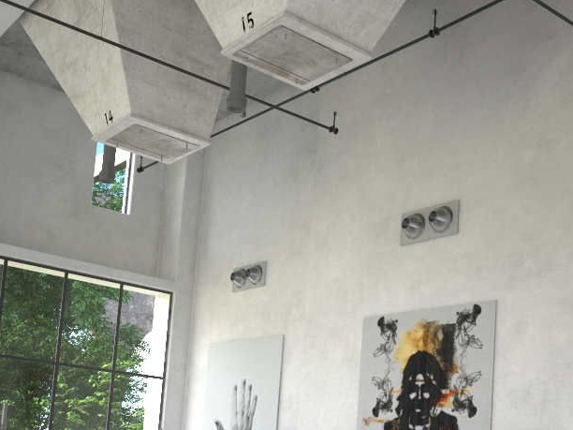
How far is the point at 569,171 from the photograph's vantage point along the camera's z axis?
9877 millimetres

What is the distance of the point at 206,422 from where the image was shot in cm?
1530

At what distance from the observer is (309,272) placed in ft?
43.5

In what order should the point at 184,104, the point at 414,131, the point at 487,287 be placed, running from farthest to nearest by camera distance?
the point at 414,131
the point at 184,104
the point at 487,287

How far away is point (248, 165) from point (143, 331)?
962 inches

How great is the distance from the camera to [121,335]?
38312mm

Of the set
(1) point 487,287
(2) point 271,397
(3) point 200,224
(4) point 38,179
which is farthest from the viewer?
(3) point 200,224

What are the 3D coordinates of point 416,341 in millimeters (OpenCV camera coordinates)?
(1755, 1694, 11031)

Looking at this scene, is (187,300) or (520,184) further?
(187,300)

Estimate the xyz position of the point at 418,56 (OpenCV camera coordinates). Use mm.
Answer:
(1900, -2224, 12474)

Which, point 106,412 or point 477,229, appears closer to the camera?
point 477,229

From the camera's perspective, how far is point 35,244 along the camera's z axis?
51.6 feet

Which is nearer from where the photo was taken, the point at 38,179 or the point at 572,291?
the point at 572,291

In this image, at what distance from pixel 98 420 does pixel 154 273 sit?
1833 cm

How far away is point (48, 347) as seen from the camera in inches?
1258

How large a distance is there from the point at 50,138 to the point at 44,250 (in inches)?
87.1

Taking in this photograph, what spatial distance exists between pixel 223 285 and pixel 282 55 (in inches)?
299

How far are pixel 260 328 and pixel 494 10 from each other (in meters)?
6.47

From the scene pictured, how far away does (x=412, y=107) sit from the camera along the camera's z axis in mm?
12309

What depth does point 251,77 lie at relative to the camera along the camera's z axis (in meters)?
15.7

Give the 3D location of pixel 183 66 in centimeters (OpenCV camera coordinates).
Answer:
(-136, -189, 1126)

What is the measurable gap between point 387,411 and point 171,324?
643cm

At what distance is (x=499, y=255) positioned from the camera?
10350 millimetres
